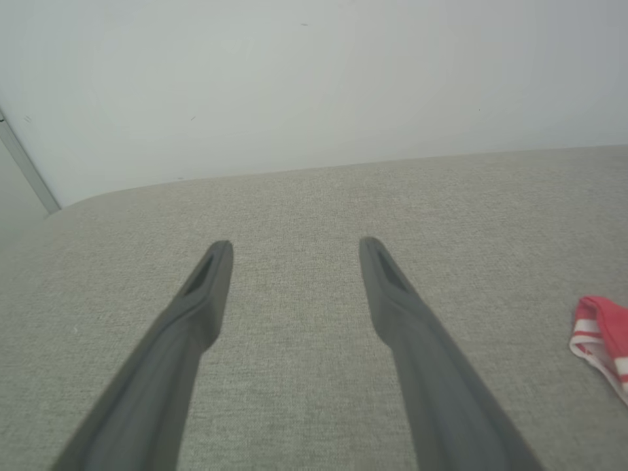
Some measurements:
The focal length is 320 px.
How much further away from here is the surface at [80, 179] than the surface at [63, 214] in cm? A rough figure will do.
22 centimetres
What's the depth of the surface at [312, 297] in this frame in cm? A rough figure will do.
23 centimetres
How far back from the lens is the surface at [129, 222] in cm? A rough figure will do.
35 centimetres
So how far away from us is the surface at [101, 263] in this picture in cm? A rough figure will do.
29 centimetres
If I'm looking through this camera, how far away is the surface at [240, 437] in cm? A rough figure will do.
16 centimetres
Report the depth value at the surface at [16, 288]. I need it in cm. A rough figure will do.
28 centimetres
